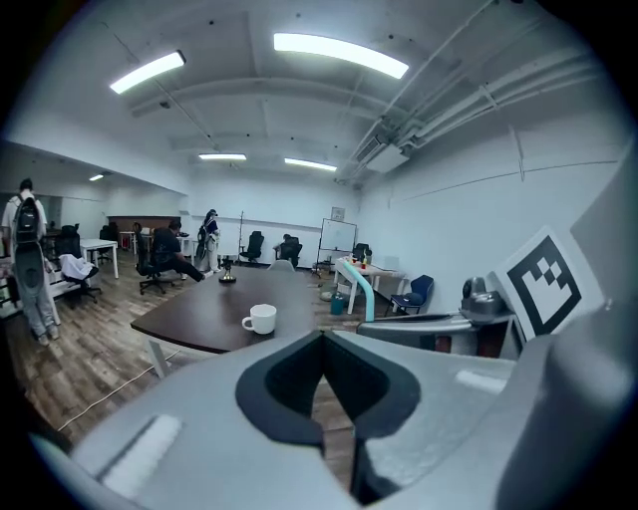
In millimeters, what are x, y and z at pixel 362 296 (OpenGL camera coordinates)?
(858, -827, -3015)

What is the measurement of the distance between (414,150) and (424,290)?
2.516 m

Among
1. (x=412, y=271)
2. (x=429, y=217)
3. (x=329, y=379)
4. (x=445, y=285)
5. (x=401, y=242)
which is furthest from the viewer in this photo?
(x=401, y=242)

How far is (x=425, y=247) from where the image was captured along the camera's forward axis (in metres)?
2.041

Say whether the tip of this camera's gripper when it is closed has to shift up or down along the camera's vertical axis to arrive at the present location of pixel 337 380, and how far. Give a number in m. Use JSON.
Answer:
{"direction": "down", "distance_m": 0.029}

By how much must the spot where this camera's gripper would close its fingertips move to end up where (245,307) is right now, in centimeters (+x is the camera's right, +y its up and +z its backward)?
(-39.1, -20.4, -58.5)

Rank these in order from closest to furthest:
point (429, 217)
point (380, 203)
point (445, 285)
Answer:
point (445, 285), point (429, 217), point (380, 203)

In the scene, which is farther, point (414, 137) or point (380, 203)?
point (380, 203)

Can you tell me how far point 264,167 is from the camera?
12.373 feet

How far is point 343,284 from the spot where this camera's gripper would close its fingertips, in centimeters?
243.2

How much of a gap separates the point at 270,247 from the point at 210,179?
2825mm

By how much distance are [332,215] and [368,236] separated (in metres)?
1.357

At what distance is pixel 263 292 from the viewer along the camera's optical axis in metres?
0.920

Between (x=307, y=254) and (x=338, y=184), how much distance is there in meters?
2.424

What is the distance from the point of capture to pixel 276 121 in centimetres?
225.9

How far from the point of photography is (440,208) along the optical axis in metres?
1.775

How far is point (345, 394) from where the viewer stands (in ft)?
0.242

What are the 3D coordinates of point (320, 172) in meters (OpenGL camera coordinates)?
(-0.022, 2.474, -4.059)

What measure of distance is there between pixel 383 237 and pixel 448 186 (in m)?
1.746

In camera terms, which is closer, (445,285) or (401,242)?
(445,285)

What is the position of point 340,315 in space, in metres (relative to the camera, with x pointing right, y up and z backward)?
(0.290, -0.886, -2.171)

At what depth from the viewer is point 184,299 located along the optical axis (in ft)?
2.014

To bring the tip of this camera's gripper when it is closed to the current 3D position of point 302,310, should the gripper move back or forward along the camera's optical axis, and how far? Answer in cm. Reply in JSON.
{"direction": "forward", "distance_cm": 65.4}

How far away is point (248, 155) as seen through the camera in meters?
3.368

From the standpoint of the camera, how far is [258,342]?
0.466 meters

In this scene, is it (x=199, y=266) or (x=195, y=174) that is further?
(x=195, y=174)

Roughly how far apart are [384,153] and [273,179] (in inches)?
123.71
